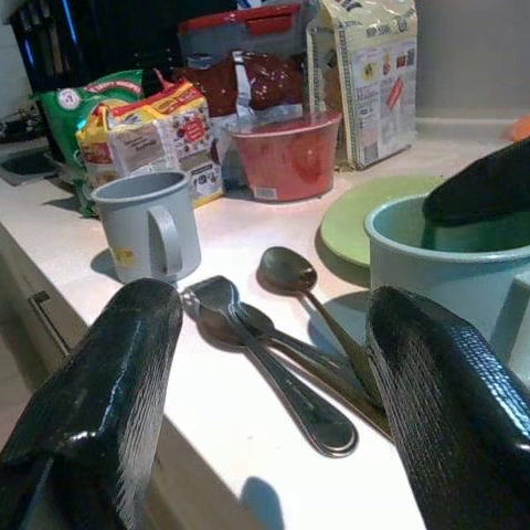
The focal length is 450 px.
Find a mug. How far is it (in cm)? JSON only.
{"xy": [146, 210], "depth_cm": 34.8}
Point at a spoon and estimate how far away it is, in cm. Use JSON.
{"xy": [330, 431], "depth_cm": 20.8}
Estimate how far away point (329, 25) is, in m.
0.53
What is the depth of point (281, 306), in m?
0.32
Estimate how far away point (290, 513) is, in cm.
17.8
